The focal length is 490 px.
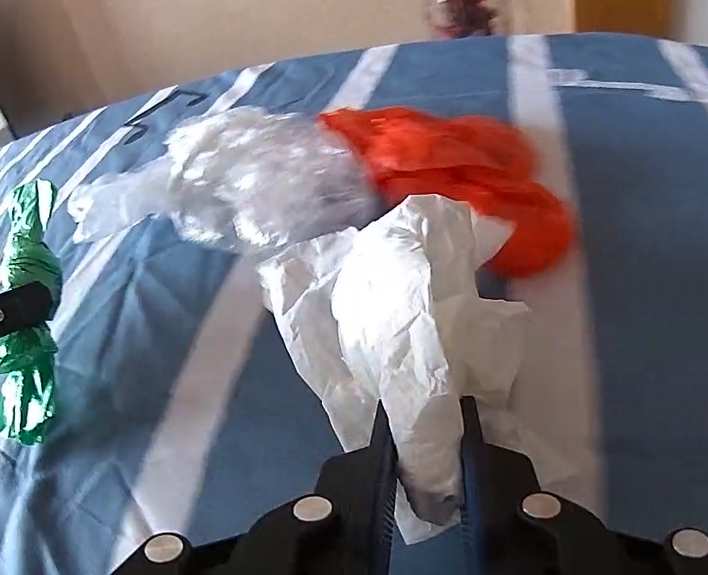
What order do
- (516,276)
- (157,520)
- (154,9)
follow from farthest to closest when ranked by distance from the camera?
1. (154,9)
2. (516,276)
3. (157,520)

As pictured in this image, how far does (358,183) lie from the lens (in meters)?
0.217

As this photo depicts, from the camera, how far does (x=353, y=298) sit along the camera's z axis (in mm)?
132

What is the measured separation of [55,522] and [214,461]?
0.273ft

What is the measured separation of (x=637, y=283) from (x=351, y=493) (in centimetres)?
14.5

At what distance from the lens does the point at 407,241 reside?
13.3 cm

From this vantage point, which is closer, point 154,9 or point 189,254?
point 189,254

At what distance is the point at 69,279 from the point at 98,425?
131mm

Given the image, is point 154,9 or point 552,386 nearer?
point 552,386

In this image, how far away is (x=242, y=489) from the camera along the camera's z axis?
0.154 metres

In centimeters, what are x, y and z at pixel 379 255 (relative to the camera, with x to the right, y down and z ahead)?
(0.7, -0.9, 13.4)

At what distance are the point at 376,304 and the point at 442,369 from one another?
2.8cm

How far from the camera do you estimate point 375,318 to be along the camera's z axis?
12.2cm

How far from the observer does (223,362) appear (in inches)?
7.70

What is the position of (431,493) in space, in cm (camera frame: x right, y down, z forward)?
(1.7, 4.7, 10.4)

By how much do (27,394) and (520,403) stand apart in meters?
0.211

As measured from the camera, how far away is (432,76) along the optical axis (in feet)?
1.122

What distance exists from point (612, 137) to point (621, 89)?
0.070 m

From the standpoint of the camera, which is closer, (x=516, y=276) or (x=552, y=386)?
(x=552, y=386)

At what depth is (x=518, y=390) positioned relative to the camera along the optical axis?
153mm

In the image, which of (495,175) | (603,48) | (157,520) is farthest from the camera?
(603,48)

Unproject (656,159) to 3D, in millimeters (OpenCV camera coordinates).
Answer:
(158, -69, 216)

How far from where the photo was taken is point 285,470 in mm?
155
